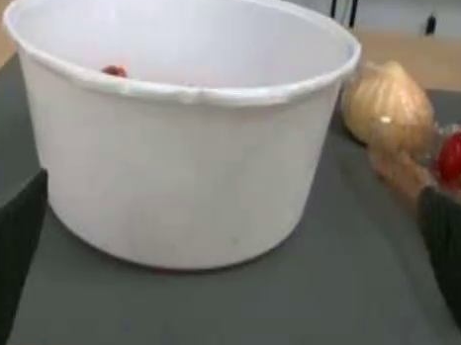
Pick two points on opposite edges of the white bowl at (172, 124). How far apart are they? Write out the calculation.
True size: about 17.2 cm
Edge pixels: (29, 107), (322, 143)
Size in pixels = sqrt((322 - 29)^2 + (143 - 107)^2) = 295 px
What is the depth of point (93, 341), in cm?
24.2
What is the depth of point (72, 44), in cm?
39.4
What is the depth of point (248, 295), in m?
0.276
